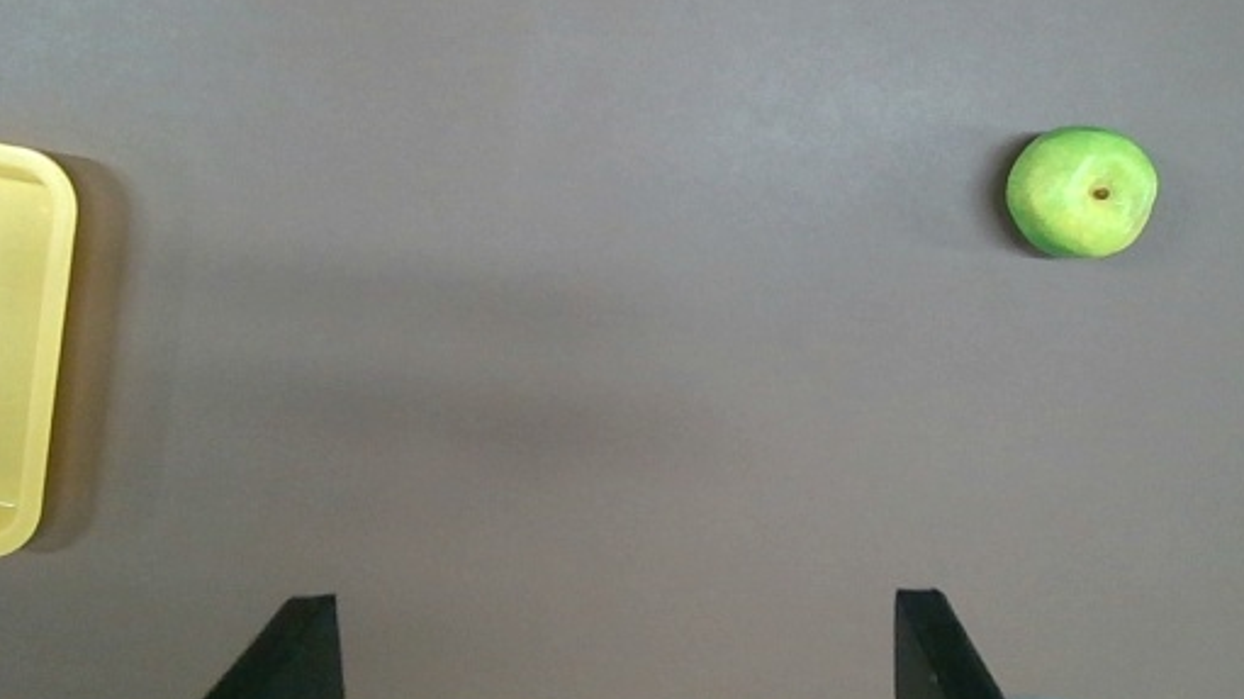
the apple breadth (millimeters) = 86
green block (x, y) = Not found
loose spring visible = No
